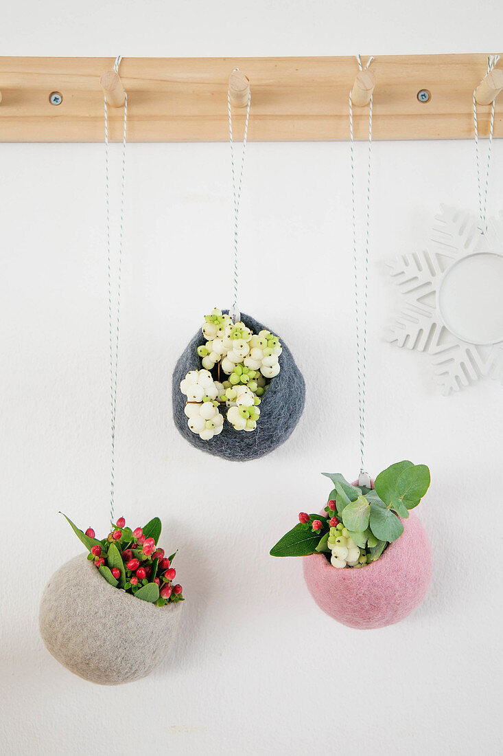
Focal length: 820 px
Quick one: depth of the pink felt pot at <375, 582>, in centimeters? 56.9
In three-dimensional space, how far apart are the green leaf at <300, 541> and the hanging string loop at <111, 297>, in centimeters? 25.8
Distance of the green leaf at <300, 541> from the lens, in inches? 23.2
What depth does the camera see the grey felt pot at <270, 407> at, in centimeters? 58.7
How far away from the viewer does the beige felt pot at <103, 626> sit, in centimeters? 56.5
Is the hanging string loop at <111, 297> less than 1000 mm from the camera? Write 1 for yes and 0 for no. 1
